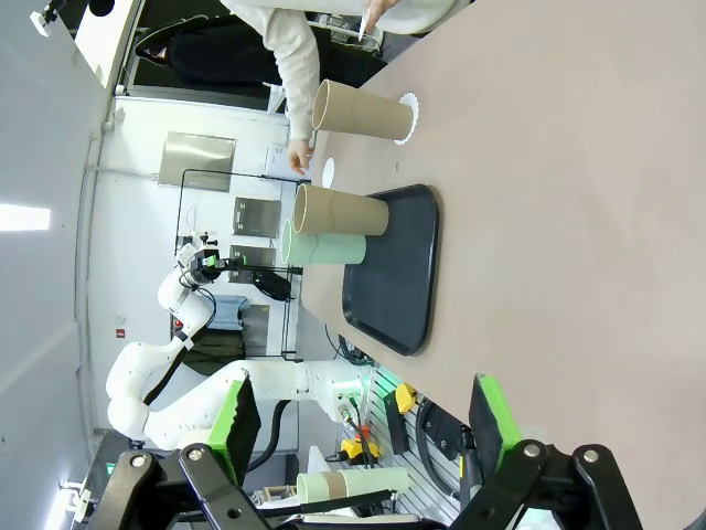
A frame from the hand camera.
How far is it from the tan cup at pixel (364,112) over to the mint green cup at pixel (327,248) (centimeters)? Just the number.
26.5
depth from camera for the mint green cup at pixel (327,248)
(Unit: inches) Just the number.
29.6
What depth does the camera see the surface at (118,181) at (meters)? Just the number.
3.768
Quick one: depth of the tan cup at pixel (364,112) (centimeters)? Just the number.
60.8
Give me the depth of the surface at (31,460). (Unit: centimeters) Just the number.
209.6
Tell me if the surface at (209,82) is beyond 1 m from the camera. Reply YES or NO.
YES
